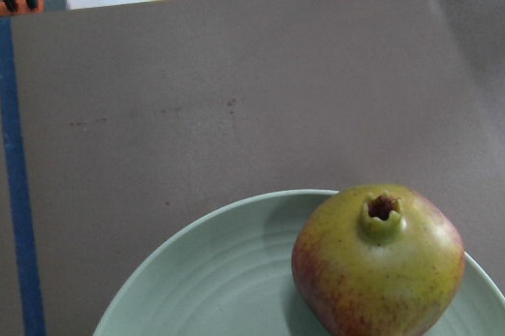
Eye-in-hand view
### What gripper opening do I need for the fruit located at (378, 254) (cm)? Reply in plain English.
My estimate is 7.0 centimetres.

